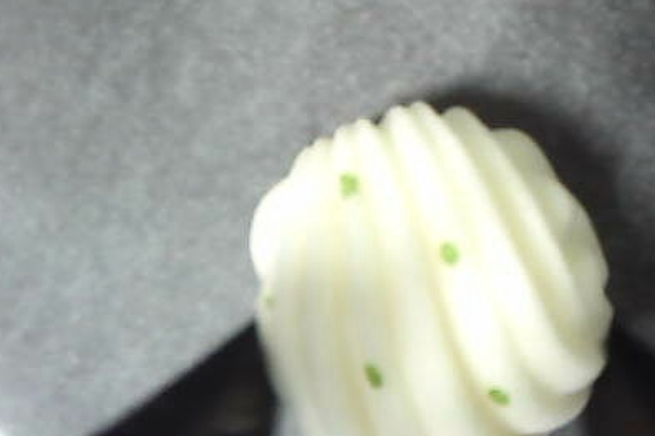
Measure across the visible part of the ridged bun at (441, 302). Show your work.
True size ≈ 4.7 cm
Opposite edges: (270, 366), (598, 245)
Size in the image = √((598 − 270)² + (366 − 245)²) = 350 px
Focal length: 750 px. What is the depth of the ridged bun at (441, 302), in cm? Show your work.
Distance from the camera = focal length × true size ÷ size in the image = 750 × 4.7 ÷ 350 = 10.1 cm
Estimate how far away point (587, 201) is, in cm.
12.0
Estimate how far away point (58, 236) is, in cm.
13.3
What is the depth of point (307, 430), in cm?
9.7
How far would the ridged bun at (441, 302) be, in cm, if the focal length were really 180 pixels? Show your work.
Distance from the camera = focal length × true size ÷ size in the image = 180 × 4.7 ÷ 350 = 2.4 cm
